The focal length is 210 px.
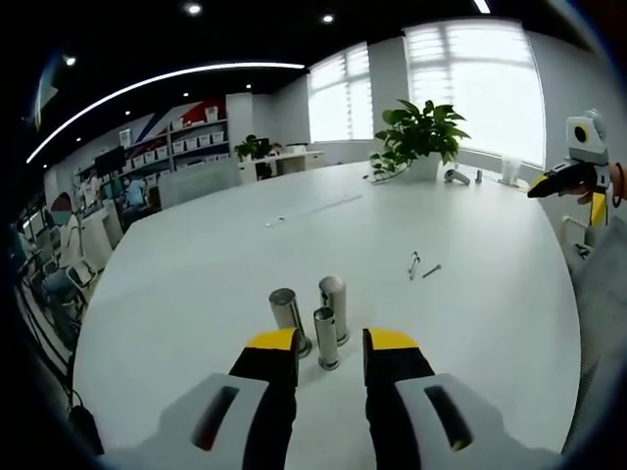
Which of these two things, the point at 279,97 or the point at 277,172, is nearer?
the point at 277,172

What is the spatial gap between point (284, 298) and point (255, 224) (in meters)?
0.337

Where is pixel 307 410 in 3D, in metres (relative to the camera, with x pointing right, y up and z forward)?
(-0.015, -0.126, 0.113)

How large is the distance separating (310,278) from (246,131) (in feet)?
17.766

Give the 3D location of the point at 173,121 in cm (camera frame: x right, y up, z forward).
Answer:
(-361.5, 274.4, 326.4)

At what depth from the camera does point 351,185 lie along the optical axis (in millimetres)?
720

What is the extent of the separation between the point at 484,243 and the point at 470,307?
19.0cm

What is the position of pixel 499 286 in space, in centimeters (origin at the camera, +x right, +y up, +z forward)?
(23.0, -6.4, 20.3)

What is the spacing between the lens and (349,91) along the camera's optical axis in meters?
2.846

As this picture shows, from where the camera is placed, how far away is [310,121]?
12.686 feet

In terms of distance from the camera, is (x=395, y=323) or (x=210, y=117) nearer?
(x=395, y=323)

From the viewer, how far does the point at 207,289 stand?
24.4 centimetres

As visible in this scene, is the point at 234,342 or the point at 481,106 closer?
the point at 234,342

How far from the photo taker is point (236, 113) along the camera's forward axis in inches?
162.90

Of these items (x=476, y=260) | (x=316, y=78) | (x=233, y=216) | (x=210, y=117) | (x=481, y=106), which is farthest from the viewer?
(x=210, y=117)

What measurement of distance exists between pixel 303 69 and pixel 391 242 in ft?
15.798

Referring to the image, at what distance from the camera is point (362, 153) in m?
3.084

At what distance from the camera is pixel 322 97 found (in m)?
3.369

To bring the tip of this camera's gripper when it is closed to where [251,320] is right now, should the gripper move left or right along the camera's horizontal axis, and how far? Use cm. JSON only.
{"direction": "left", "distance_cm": 8.5}

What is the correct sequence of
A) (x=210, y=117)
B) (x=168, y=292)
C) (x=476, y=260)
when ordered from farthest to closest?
1. (x=210, y=117)
2. (x=476, y=260)
3. (x=168, y=292)

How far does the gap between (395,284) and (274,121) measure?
5.873 m

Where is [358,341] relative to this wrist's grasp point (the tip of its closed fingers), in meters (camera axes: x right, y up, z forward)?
(0.024, -0.035, 0.056)

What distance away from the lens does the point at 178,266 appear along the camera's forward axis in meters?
0.294

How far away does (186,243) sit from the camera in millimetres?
378

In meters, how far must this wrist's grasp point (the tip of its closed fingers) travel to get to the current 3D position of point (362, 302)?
0.109

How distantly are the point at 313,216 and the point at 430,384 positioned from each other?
1.400 ft

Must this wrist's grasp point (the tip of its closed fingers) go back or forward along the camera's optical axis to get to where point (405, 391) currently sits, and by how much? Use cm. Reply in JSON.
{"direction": "back", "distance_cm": 6.1}
